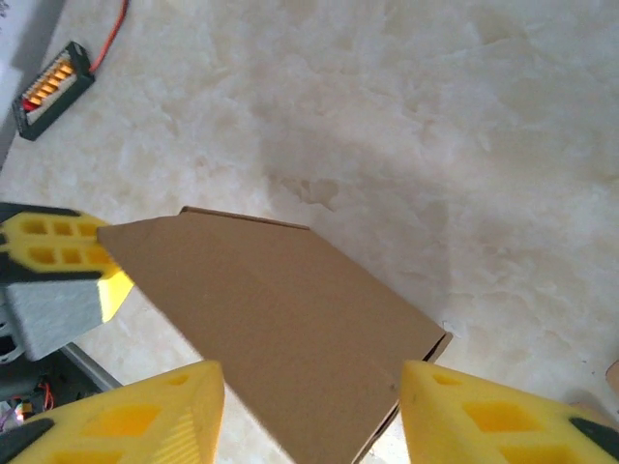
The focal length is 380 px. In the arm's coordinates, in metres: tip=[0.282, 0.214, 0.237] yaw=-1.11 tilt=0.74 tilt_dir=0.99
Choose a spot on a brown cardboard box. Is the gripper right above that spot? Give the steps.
Brown cardboard box: pixel (310, 337)
Going straight down, the gripper lands at: (419, 332)
Offset right in the image ≈ -0.027 m
Offset up in the image ≈ 0.004 m
Image right, in the arm's axes = (cos(yaw), sin(yaw)) = (cos(-1.11), sin(-1.11)) = (0.445, -0.896)
Image up, in the arm's axes = (-sin(yaw), cos(yaw)) = (0.896, 0.445)
Move = offset right × image right + offset up × image up = -0.027 × (0.445, -0.896) + 0.004 × (0.896, 0.445) = (-0.008, 0.026) m
New position = tip + move = (0.282, 0.214) + (-0.008, 0.026) = (0.274, 0.240) m
Length of the move = √((-0.008)² + 0.026²) = 0.027 m
Lined up (within 0.02 m)? 0.027 ≥ 0.02, so no
